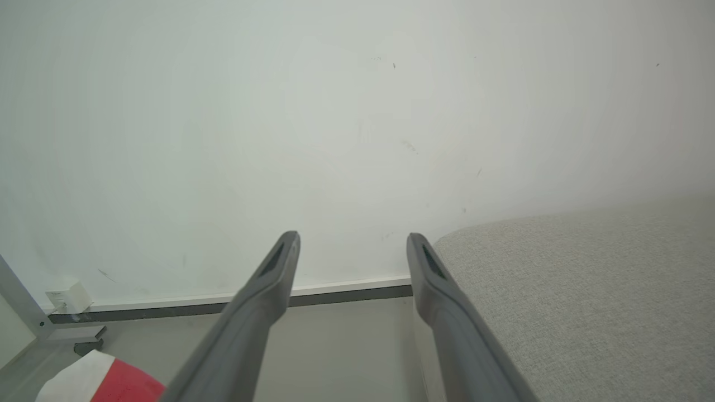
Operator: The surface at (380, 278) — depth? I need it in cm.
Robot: 76.0 centimetres or so.
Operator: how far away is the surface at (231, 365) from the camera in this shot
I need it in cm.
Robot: About 6.0 centimetres from the camera.
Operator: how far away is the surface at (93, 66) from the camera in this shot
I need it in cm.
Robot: The camera is 53.3 centimetres from the surface at (93, 66).
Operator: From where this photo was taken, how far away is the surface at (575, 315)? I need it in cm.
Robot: It's roughly 24.3 centimetres from the lens.
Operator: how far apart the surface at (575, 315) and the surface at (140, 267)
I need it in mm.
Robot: About 962 millimetres apart.
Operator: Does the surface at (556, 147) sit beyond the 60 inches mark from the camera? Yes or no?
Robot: no
